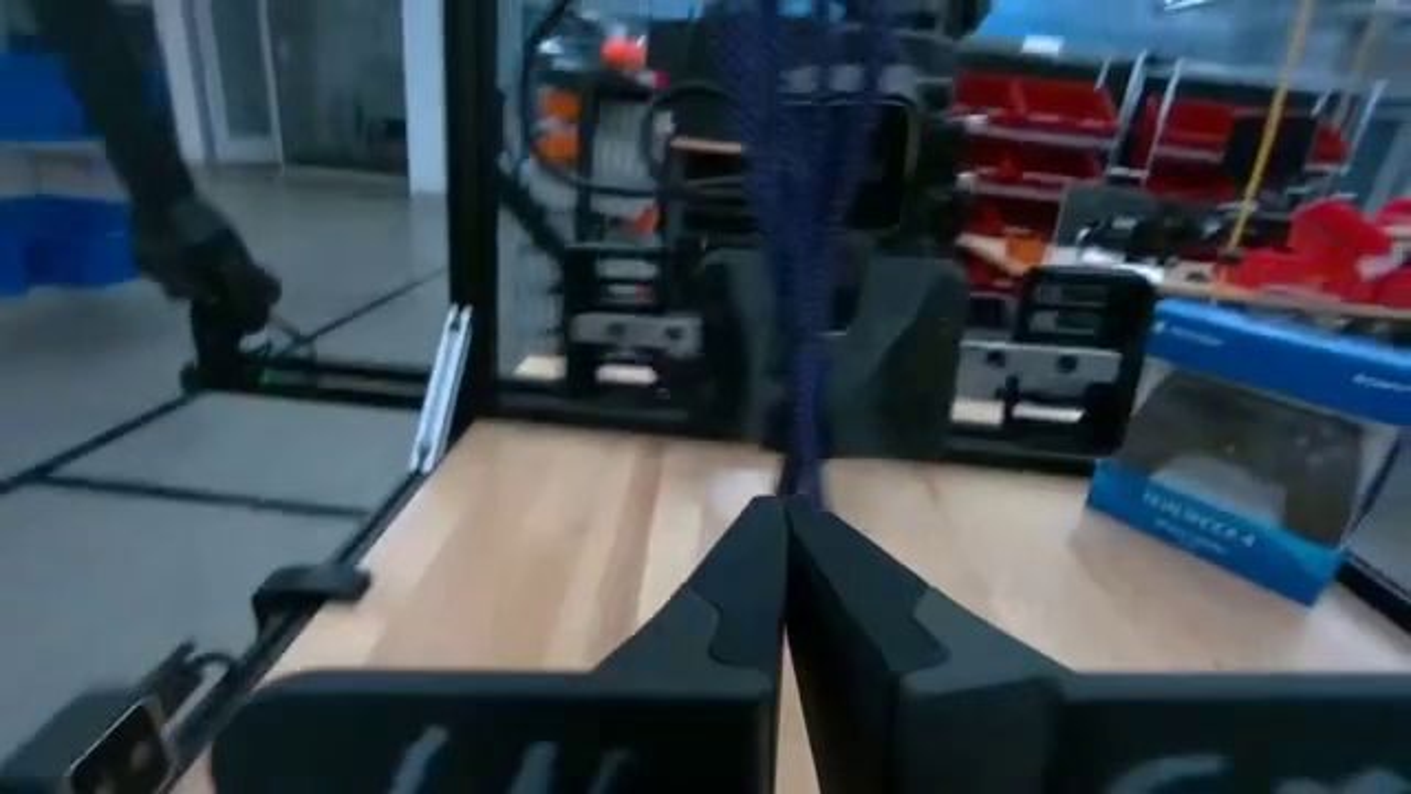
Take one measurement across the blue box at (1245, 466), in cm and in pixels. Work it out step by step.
True size ≈ 18.2 cm
Endpoints: (1210, 560), (1299, 325)
Size in pixels = √((1299 − 1210)² + (560 − 325)²) = 251 px
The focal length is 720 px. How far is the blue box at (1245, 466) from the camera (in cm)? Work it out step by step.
Depth = focal length × true size ÷ size in pixels = 720 × 18.2 ÷ 251 = 52.2 cm
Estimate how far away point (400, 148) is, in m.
4.551
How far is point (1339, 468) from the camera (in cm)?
48.1
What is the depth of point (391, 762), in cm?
3.7
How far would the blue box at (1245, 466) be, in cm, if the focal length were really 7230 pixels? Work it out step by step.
Depth = focal length × true size ÷ size in pixels = 7230 × 18.2 ÷ 251 = 524.2 cm
